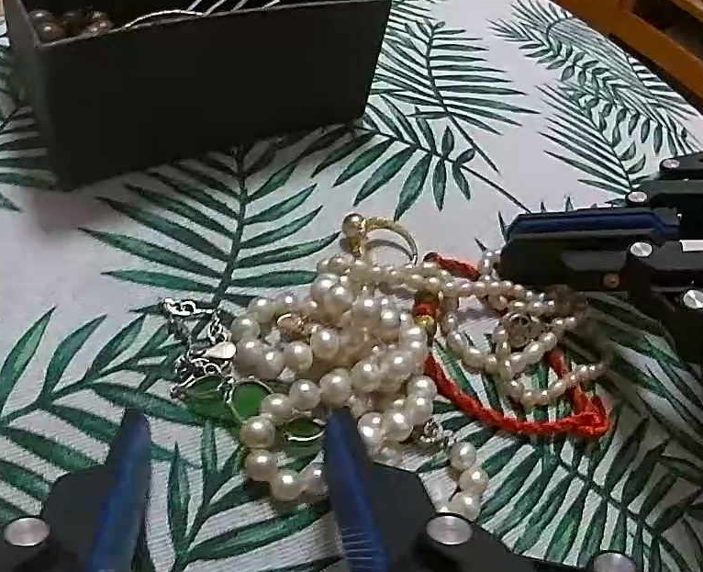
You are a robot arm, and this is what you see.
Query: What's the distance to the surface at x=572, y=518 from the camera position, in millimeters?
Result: 139 millimeters
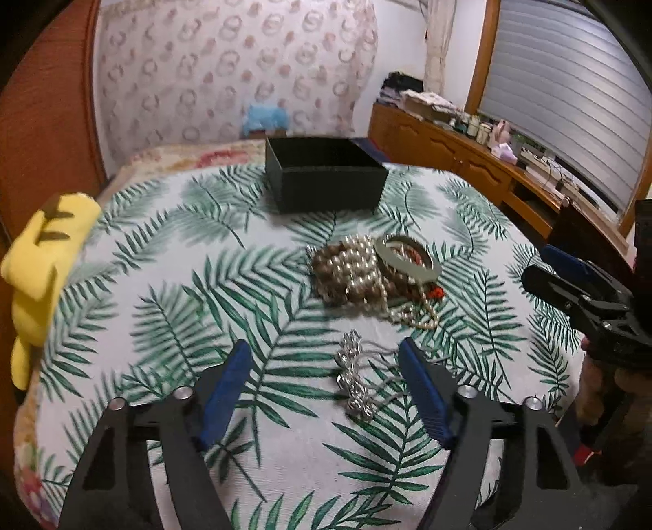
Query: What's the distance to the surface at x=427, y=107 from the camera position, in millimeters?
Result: 1373 millimeters
